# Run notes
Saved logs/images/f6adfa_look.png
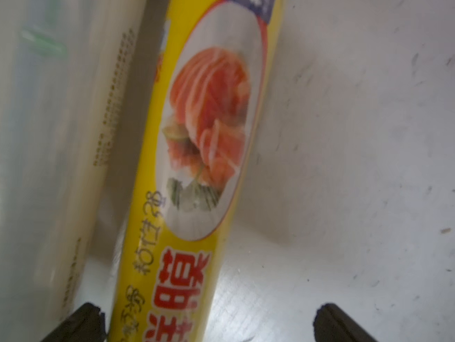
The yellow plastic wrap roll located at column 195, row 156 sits 6.9 cm from the camera.
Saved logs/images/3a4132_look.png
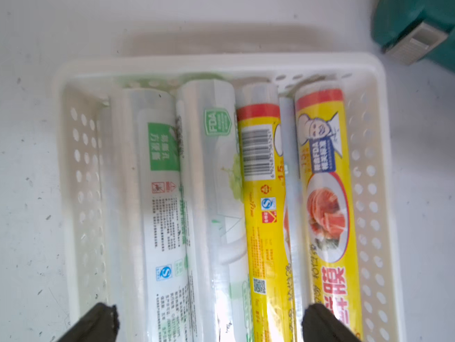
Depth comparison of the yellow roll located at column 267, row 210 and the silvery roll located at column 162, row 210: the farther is the yellow roll.
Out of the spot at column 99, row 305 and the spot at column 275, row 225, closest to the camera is the spot at column 99, row 305.
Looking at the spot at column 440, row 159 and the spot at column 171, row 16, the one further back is the spot at column 440, row 159.
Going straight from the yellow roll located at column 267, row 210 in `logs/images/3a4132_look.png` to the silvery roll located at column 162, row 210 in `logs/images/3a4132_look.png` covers 8.3 cm.
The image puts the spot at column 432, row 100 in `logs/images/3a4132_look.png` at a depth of 30.6 cm.
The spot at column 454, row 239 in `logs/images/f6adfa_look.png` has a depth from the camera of 13.3 cm.
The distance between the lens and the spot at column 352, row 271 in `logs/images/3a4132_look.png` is 20.0 cm.
